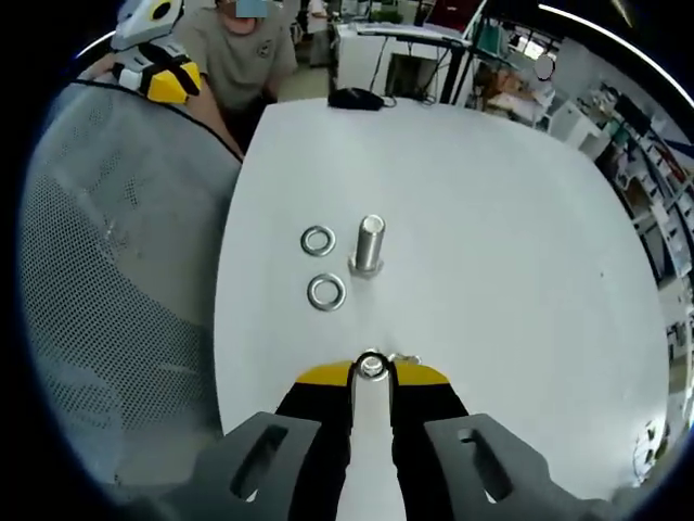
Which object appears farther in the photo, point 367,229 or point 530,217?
point 530,217

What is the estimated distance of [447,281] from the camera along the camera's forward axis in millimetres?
227

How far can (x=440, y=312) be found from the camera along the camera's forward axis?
211mm

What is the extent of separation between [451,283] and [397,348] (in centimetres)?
8.9

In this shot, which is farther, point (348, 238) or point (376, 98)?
point (376, 98)

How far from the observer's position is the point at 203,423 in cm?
14.4

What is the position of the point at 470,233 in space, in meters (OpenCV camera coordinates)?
(0.130, -0.034, 0.259)

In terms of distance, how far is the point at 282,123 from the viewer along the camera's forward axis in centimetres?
35.4

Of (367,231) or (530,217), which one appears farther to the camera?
(530,217)

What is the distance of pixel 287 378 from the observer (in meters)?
0.172

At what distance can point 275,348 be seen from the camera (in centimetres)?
18.4

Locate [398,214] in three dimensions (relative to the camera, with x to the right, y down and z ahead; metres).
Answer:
(0.040, -0.055, 0.263)

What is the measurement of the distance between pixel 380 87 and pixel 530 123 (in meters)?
1.547

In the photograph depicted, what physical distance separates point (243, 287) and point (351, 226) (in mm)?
133

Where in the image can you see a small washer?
(372, 366)

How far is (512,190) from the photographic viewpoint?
0.315 metres

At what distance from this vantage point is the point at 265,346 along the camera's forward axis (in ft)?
0.601

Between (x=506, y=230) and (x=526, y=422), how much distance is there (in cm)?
24.7
